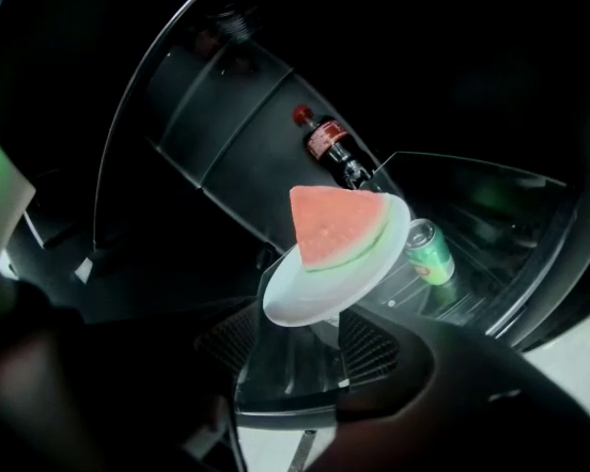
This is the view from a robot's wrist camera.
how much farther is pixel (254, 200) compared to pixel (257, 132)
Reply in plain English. It's 58 mm farther away.
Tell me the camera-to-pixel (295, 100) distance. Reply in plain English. Approximately 205 mm.
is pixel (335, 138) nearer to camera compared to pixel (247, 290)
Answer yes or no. yes
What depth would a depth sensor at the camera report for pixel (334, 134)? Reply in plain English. 186 mm or so.
